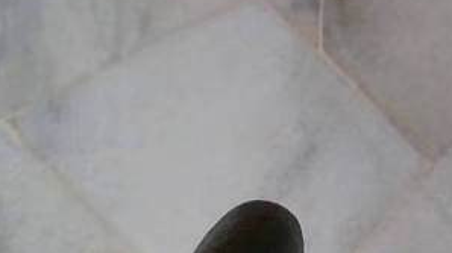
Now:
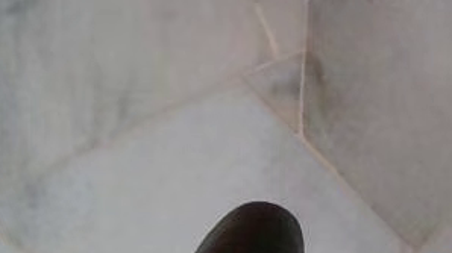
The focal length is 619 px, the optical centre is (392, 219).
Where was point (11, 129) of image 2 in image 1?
[34, 45]
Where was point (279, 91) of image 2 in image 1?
[299, 6]
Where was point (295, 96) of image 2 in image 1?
[314, 11]
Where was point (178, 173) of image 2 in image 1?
[198, 87]
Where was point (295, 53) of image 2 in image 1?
out of view
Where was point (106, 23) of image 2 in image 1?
out of view
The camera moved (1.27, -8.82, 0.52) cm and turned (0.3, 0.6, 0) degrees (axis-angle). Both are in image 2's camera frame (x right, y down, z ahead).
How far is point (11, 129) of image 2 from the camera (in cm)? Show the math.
Same point in image 1: (34, 45)
Lens distortion: too large to triangulate
Estimated depth ≈ 65.0 cm
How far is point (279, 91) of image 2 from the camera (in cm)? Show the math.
Same point in image 1: (299, 6)
Lens distortion: small
With the camera's turn undone = (299, 6) rotated by (-0.3, -0.6, 0) degrees = (293, 9)
Shift in y = 9 − 91 = -82 px
Pixels from centre = 9 − 219 = -210 px
Depth = (focal length × move down − pixels from centre × move ahead) ÷ shift = (619 × (-8.82) − (-210) × 0.52) ÷ (-82) = (-5459.58 − (-109.2)) ÷ (-82) = -5350.38 ÷ (-82) = 65.2 cm
